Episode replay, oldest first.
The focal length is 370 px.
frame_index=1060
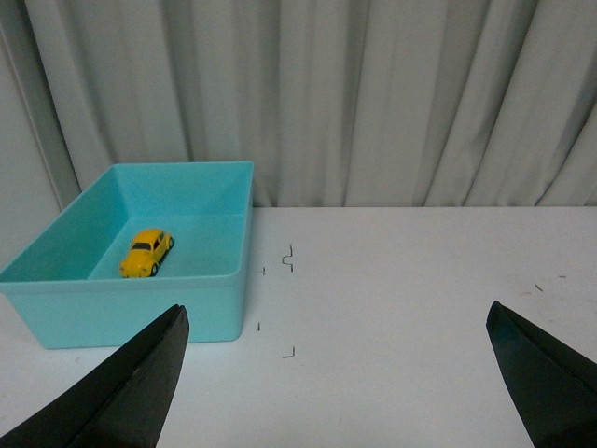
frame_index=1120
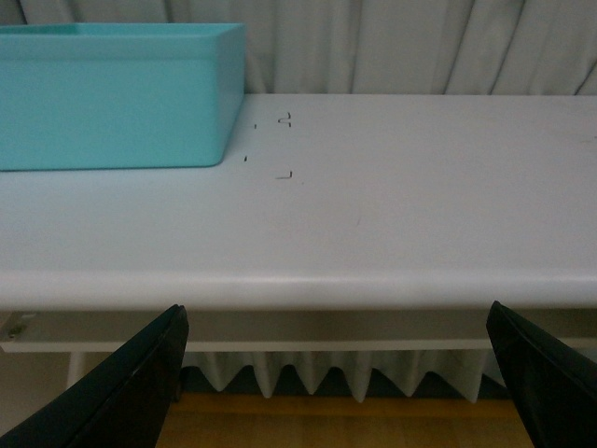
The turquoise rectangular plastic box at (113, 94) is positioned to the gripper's left.
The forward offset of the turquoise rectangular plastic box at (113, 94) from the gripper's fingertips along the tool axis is 10in.
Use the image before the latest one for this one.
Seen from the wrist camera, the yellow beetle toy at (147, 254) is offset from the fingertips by 8in to the left.
